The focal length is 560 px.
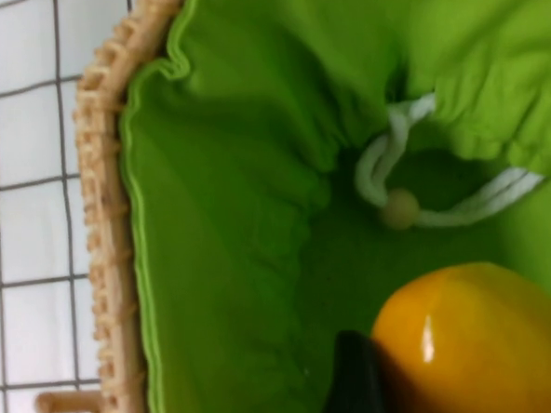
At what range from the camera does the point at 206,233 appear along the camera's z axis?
0.474ft

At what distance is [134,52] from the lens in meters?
0.13

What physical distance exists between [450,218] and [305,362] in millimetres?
78

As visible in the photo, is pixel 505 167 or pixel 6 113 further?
pixel 6 113

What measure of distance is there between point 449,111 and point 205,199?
0.299ft

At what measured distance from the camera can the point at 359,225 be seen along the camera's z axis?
21.9 centimetres

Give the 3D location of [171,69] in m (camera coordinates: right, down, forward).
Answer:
(-0.024, -0.032, 0.129)

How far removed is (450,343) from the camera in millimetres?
102

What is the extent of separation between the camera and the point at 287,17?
15.2 cm

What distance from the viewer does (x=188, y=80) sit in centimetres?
13.2

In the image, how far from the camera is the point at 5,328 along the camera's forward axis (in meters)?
0.28

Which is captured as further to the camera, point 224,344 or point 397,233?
point 397,233

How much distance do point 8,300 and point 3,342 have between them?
2.1 cm

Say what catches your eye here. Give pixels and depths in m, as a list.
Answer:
- counter [23,221]: 0.279 m
- fruit [470,352]: 0.101 m
- bead [400,208]: 0.200 m

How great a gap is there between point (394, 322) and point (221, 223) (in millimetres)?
59

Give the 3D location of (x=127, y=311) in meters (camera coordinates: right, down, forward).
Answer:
(-0.032, 0.023, 0.120)

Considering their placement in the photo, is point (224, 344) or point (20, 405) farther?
point (20, 405)

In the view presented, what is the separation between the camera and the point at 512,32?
0.17 m
